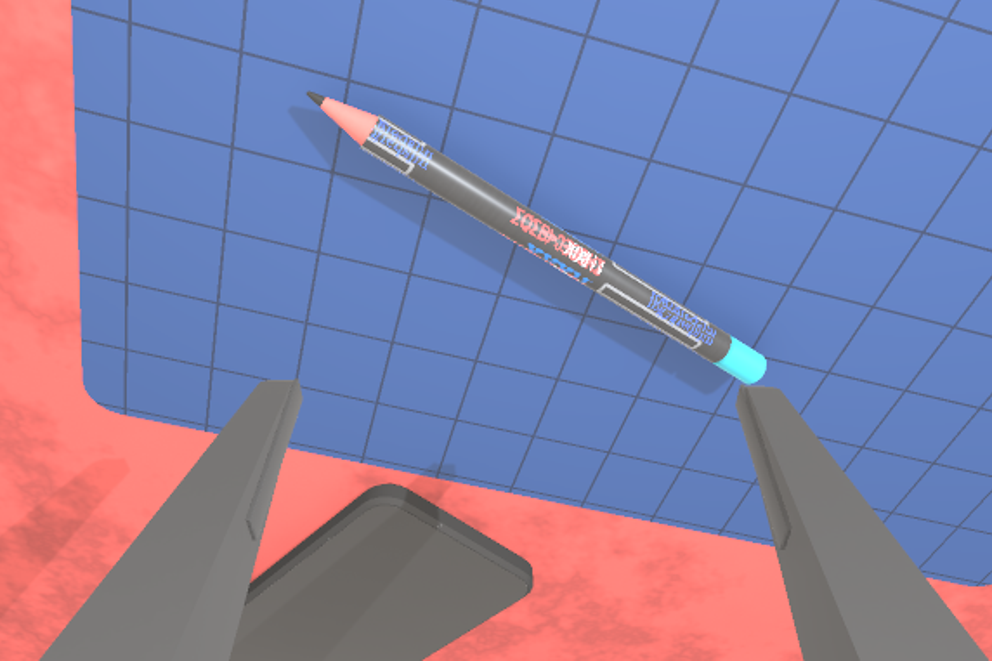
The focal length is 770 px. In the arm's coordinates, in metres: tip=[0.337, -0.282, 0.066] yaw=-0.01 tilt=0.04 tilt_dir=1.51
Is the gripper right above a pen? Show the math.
Pen: at (541, 238)
Where the gripper would land: (518, 241)
Offset right in the picture ≈ 0.006 m
Offset up in the picture ≈ 0.006 m
Picture right, in the arm's axes = (cos(yaw), sin(yaw)) = (cos(-0.01), sin(-0.01)) = (1.000, -0.010)
Picture up, in the arm's axes = (-sin(yaw), cos(yaw)) = (0.010, 1.000)
Move = offset right × picture right + offset up × picture up = 0.006 × (1.000, -0.010) + 0.006 × (0.010, 1.000) = (0.006, 0.006) m
Target = tip + move = (0.337, -0.282) + (0.006, 0.006) = (0.343, -0.276) m
Distance to move = √(0.006² + 0.006²) = 0.008 m
Lined up (within 0.02 m)? 0.008 < 0.02, so yes
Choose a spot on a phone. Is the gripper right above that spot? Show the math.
Phone: at (378, 585)
Where the gripper would land: (518, 241)
Offset right in the picture ≈ -0.046 m
Offset up in the picture ≈ -0.134 m
Picture right, in the arm's axes = (cos(yaw), sin(yaw)) = (cos(-0.01), sin(-0.01)) = (1.000, -0.010)
Picture up, in the arm's axes = (-sin(yaw), cos(yaw)) = (0.010, 1.000)
Move = offset right × picture right + offset up × picture up = -0.046 × (1.000, -0.010) + (-0.134) × (0.010, 1.000) = (-0.047, -0.134) m
Target = tip + move = (0.337, -0.282) + (-0.047, -0.134) = (0.290, -0.416) m
Distance to move = √((-0.047)² + (-0.134)²) = 0.142 m
Lined up (within 0.02 m)? 0.142 ≥ 0.02, so no
